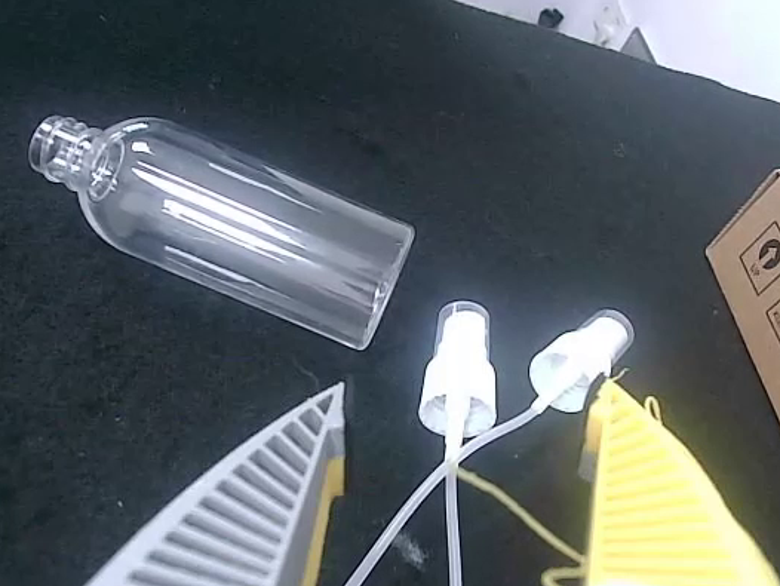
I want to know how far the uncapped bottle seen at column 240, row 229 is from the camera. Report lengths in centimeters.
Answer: 20.5 cm
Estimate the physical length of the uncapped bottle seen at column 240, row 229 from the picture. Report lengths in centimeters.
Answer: 12.1 cm
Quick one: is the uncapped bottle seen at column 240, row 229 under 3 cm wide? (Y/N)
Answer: N
